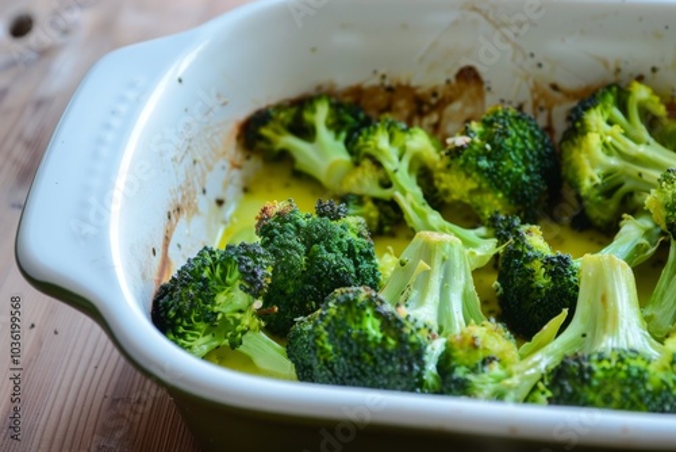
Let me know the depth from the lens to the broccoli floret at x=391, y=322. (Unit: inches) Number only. 16.8
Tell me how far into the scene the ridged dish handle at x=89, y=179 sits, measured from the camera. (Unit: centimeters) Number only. 45.6
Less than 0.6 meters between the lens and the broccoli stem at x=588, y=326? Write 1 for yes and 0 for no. 1
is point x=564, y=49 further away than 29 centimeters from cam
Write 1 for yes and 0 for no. 1
